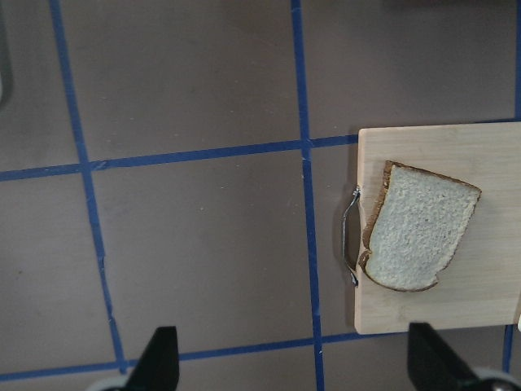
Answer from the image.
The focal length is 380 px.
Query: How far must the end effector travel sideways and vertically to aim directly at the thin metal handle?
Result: Right by 3.6 inches and up by 1.3 inches
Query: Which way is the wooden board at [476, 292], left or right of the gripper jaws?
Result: Right
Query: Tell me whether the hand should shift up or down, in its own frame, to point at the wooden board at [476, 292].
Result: Down
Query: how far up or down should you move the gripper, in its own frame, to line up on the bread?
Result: Up by 0.6 inches
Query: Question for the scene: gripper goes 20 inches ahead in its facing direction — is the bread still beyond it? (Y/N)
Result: N
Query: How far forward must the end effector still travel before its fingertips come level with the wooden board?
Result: 10.7 inches
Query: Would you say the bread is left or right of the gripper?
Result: Right
